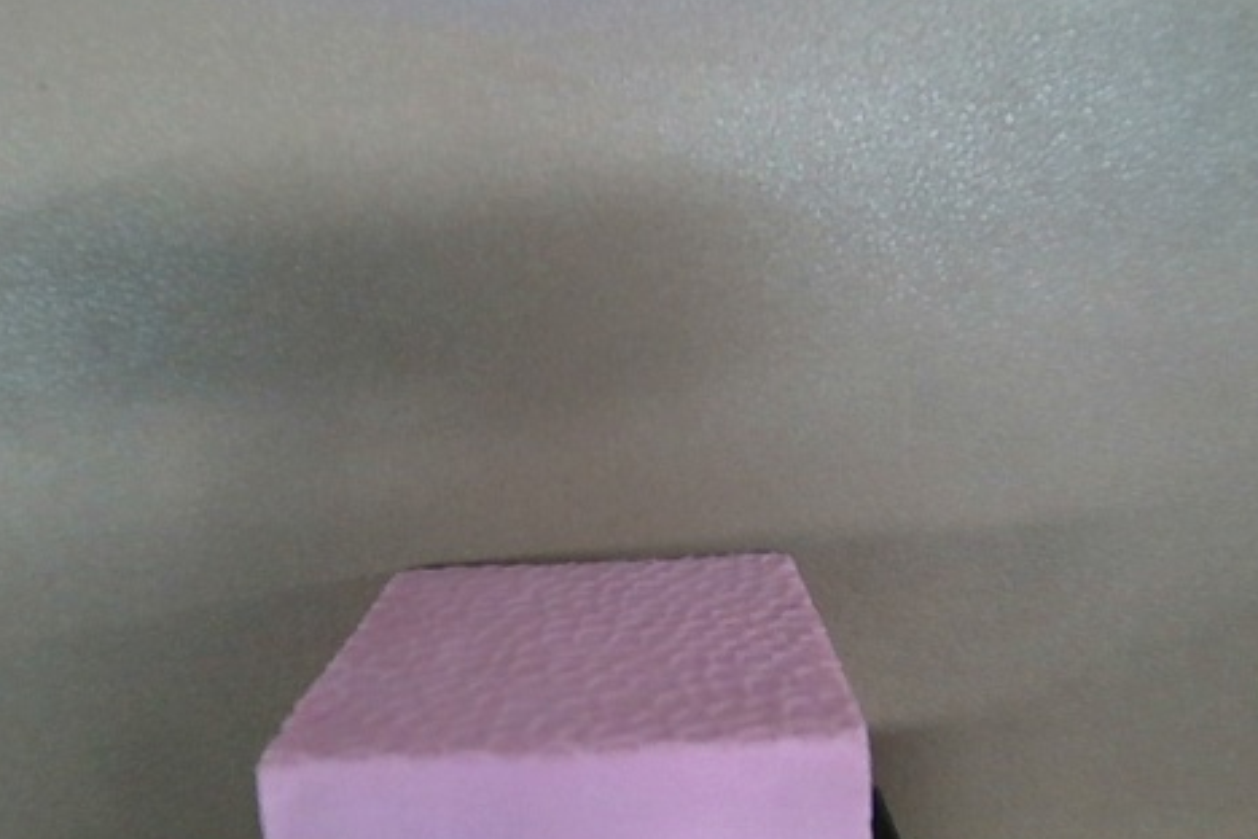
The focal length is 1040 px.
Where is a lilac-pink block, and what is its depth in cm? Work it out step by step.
Pixel: (568, 791)
Edges: (262, 820), (869, 820)
Span in pixels = 869 - 262 = 607 px
Actual span ~ 5.9 cm
Distance from the camera = focal length * actual span / span in pixels = 1040 * 5.9 / 607 = 10.1 cm
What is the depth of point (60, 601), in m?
0.157
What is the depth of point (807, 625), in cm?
13.0
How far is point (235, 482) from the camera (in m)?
0.154
